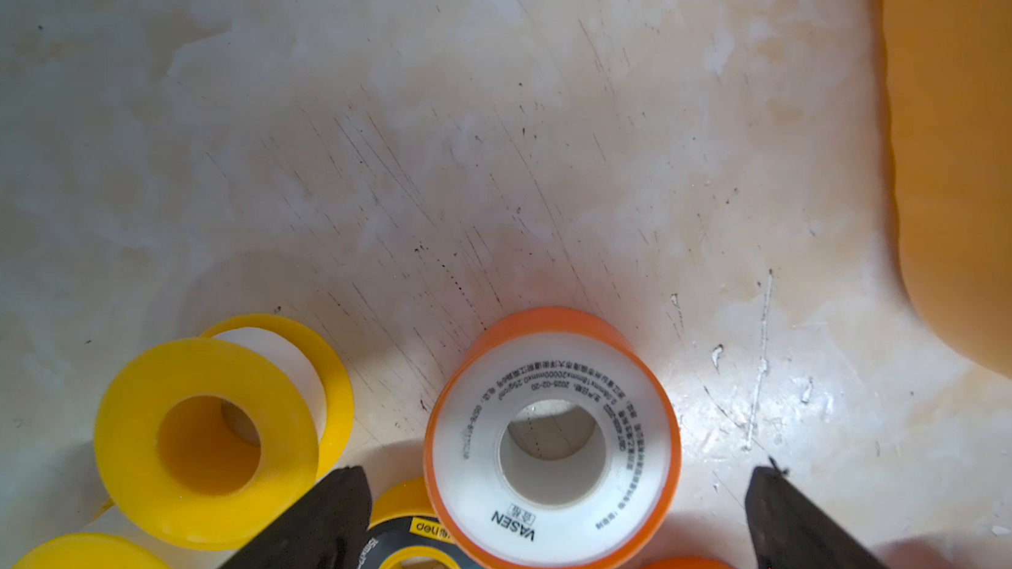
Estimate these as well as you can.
**Measured horizontally, which is nearer the left border of the photo: the plain yellow spool seen at column 199, row 486 or the orange-rimmed spool seen at column 549, row 522?**
the plain yellow spool

**Tracing a straight line with your finger from the plain yellow spool seen at column 199, row 486 toward the orange-rimmed spool seen at column 549, row 522, do you move left or right?**
right

